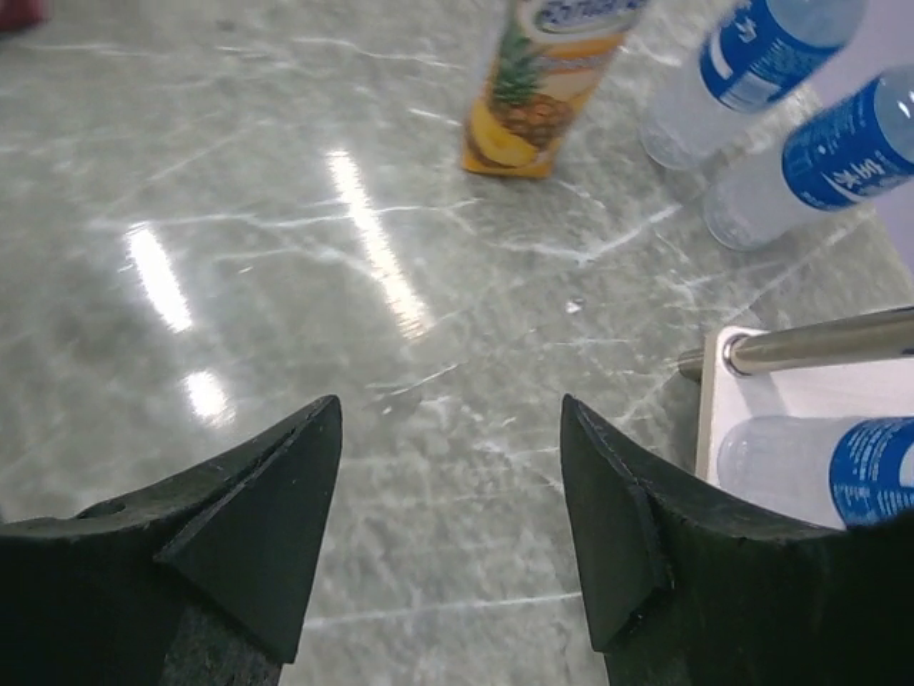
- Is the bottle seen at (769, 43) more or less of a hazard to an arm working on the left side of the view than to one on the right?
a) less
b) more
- a
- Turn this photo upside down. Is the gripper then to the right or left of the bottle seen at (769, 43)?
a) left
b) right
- b
